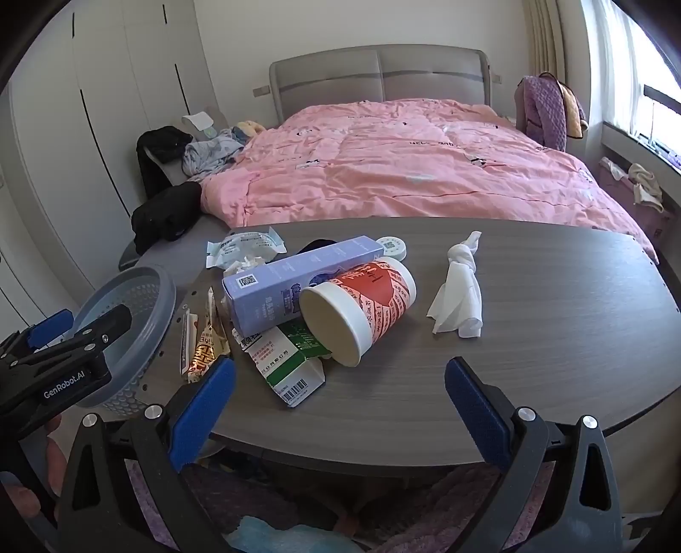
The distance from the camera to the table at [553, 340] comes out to 7 in.
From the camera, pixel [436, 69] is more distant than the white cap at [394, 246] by 45 in.
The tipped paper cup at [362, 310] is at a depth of 7 in.
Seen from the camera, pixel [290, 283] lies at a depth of 8 in.
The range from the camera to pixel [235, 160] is 50 in.
